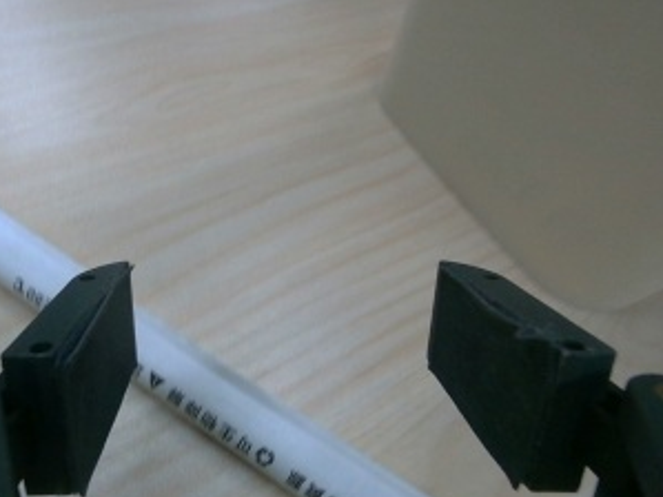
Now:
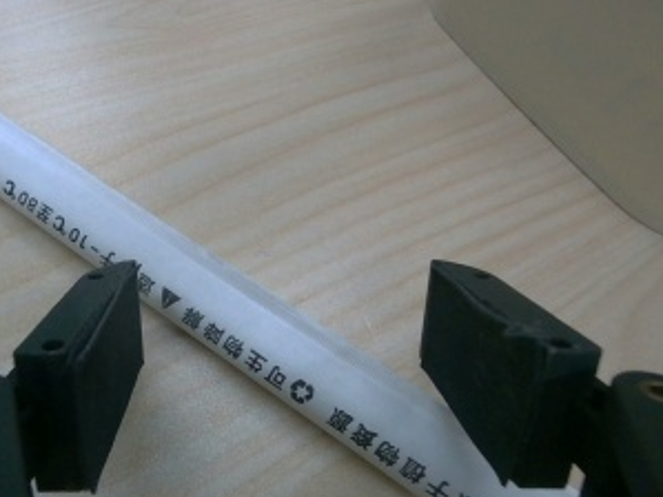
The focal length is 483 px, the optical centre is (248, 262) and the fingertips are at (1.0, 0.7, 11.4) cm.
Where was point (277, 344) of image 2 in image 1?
[243, 416]
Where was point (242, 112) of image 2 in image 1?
[215, 202]
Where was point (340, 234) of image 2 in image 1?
[298, 312]
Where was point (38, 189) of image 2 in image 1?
[42, 285]
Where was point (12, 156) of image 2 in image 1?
[18, 252]
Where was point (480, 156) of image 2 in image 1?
[418, 236]
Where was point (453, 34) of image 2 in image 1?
[397, 122]
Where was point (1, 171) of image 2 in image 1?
[9, 267]
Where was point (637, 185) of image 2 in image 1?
[544, 263]
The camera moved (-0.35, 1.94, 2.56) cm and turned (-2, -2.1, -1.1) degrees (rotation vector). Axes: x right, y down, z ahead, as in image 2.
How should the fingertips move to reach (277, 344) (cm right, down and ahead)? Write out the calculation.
Match in image 1: (243, 416)
Lens distortion: small
Corrected for the turn = (243, 416) rotated by (2, 2.1, 1.1) degrees = (258, 398)
Disparity in y = 398 - 344 = 54 px
Pixels from centre = 398 - 262 = 136 px
Depth = (focal length * move down - pixels from centre * move ahead) / disparity = (483 * 1.94 - 136 * 2.56) / 54 = (937.02 - 348.16) / 54 = 588.86 / 54 = 10.9 cm
Right of the camera = (x - centre x) * depth / focal length = (277 - 248) * 10.9 / 483 = 0.7 cm
Down from the camera = (y - centre y) * depth / focal length = (344 - 262) * 10.9 / 483 = 1.9 cm
Offset = (right, down, depth) - fingertips = (0.7, 1.9, 10.9) - (1.0, 0.7, 11.4) = (-0.3, 1.2, -0.5) cm
Between the fingers? yes
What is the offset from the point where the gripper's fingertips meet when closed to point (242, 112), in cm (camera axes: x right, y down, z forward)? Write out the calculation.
Match in image 1: (215, 202)
Lens distortion: small
Corrected for the turn = (215, 202) rotated by (2, 2.1, 1.1) degrees = (234, 184)
Disparity in y = 184 - 112 = 72 px
Pixels from centre = 184 - 262 = -78 px
Depth = (focal length * move down - pixels from centre * move ahead) / disparity = (483 * 1.94 - (-78) * 2.56) / 72 = (937.02 - (-199.68)) / 72 = 1136.7 / 72 = 15.8 cm
Right of the camera = (x - centre x) * depth / focal length = (242 - 248) * 15.8 / 483 = -0.2 cm
Down from the camera = (y - centre y) * depth / focal length = (112 - 262) * 15.8 / 483 = -4.9 cm
Offset = (right, down, depth) - fingertips = (-0.2, -4.9, 15.8) - (1.0, 0.7, 11.4) = (-1.2, -5.6, 4.4) cm
Between the fingers? no
